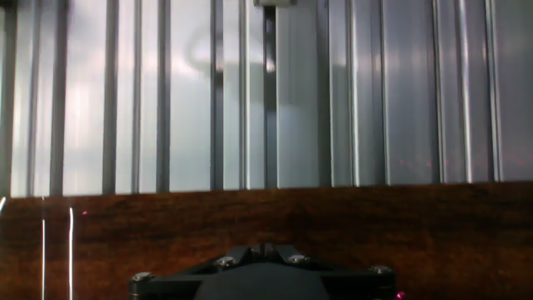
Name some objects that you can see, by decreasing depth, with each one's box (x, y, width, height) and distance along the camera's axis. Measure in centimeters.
1. silver grooved metal panel: [382, 0, 58, 184]; 27.5 cm
2. silver grooved metal panel: [489, 0, 44, 181]; 27.4 cm

